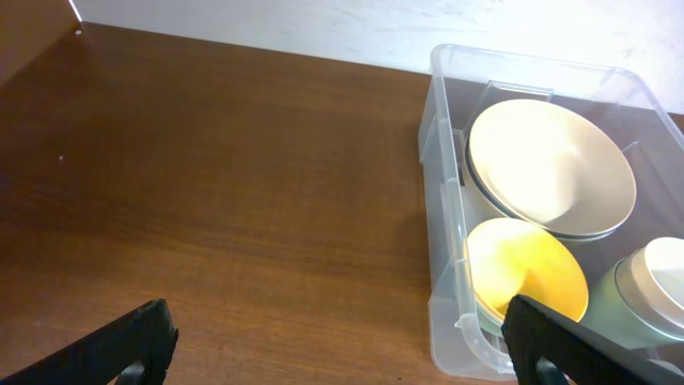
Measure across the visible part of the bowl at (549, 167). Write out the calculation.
Real size ≈ 20.3 cm
Edges: (470, 135), (634, 202)
Size in the image = √((634 - 470)² + (202 - 135)²) = 177 px
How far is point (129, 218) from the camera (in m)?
0.41
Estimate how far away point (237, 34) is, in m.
0.63
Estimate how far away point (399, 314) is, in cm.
37.4
